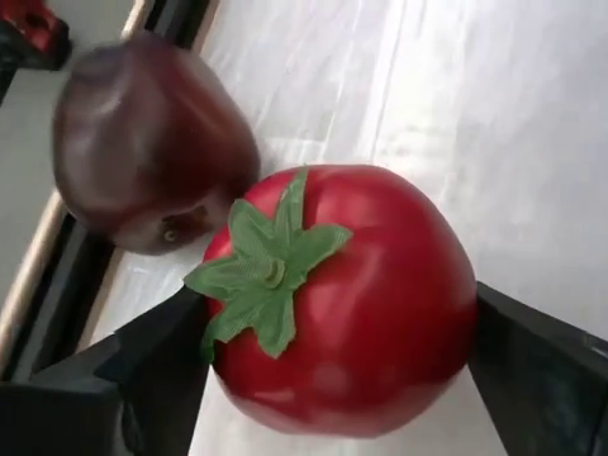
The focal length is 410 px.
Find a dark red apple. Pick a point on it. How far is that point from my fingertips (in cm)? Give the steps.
Where the fingertips would meet: at (337, 304), depth ≈ 11.0 cm
Dark red apple: at (156, 152), depth ≈ 11.9 cm
Forward = object depth − fingertip depth = 11.9 − 11.0 = 0.9 cm
Right of the fingertips ≈ -5.2 cm
Down from the fingertips ≈ -4.2 cm
Distance = √(forward² + right² + down²) = √(0.9² + (-5.2)² + (-4.2)²) = 6.7 cm
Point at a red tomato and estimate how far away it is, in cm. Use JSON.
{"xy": [373, 359], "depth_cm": 7.9}
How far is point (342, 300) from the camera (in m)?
0.080
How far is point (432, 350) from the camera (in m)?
0.082
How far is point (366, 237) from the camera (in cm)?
8.4
